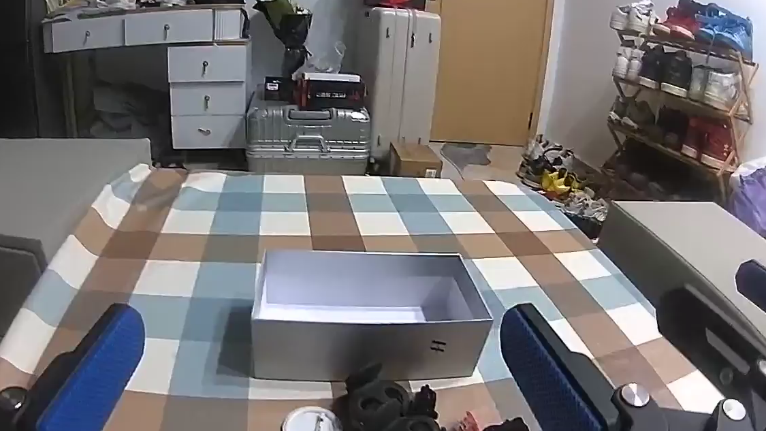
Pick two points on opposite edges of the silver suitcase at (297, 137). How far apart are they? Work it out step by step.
Real size ≈ 47.2 cm
Edges: (246, 137), (369, 139)
Apparent size = √((369 - 246)² + (139 - 137)²) = 123 px
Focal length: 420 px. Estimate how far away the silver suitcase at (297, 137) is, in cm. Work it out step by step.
Depth = focal length × real size / apparent size = 420 × 47.2 / 123 = 161.2 cm
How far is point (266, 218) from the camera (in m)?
0.556
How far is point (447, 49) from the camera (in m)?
2.221
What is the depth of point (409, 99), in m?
1.778
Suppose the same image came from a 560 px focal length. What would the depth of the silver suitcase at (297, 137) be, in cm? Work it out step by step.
Depth = focal length × real size / apparent size = 560 × 47.2 / 123 = 214.9 cm
